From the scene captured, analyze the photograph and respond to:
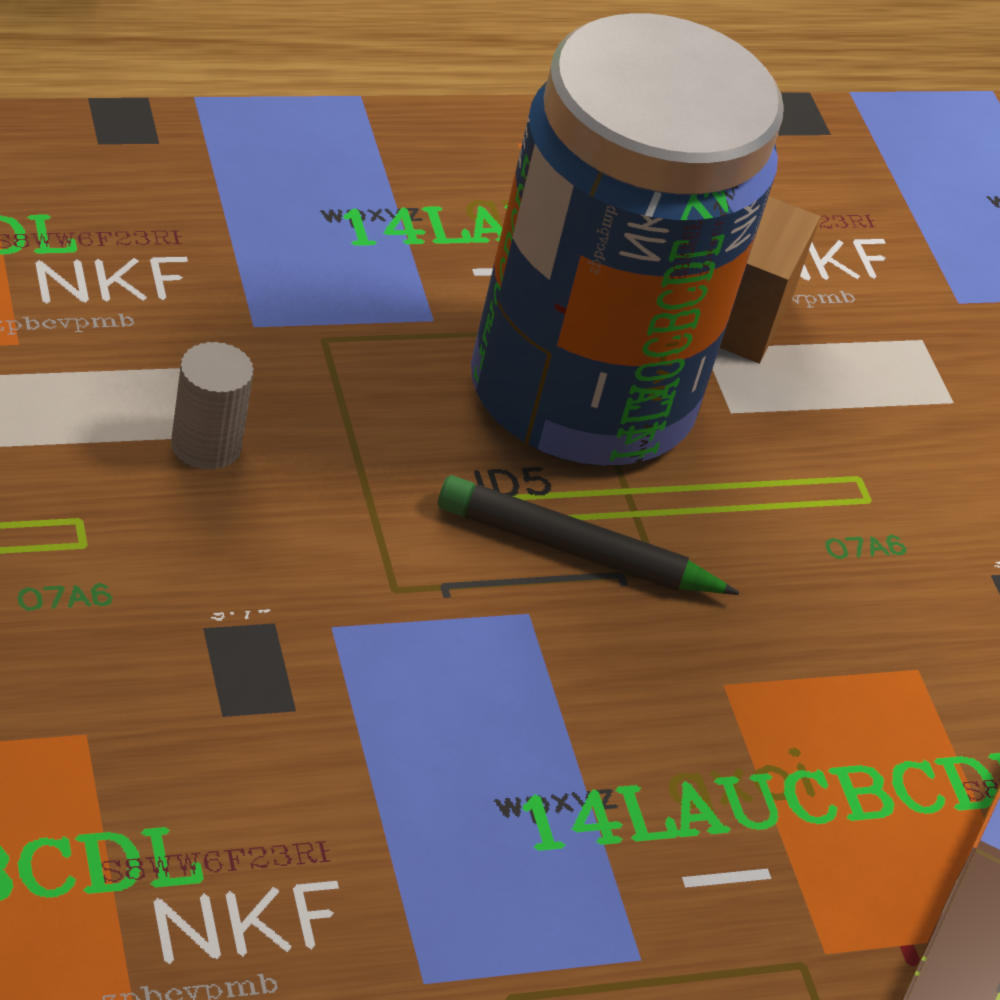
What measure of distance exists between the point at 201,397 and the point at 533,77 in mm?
1351

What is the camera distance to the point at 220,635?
0.736m

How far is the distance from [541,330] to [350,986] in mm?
210

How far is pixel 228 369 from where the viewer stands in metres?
0.765

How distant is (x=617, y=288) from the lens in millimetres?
752

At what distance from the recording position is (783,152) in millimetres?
939

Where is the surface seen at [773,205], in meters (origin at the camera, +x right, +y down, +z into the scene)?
(0.089, -0.096, 0.857)

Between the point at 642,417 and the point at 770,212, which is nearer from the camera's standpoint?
the point at 642,417

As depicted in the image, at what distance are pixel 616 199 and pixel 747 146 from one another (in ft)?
0.128

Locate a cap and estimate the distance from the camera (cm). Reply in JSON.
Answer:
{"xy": [211, 405], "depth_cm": 76.2}

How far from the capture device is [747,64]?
75.7cm

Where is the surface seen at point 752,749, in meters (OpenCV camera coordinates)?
(0.071, 0.070, 0.742)

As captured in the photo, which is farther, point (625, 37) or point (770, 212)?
point (770, 212)

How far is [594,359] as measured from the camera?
0.772 meters

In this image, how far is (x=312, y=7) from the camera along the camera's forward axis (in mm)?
2084

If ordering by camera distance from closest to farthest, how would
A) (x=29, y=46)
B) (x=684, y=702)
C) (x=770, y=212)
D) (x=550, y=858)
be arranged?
(x=550, y=858), (x=684, y=702), (x=770, y=212), (x=29, y=46)

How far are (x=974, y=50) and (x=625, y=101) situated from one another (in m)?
1.541

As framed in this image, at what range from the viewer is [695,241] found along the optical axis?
2.434 feet
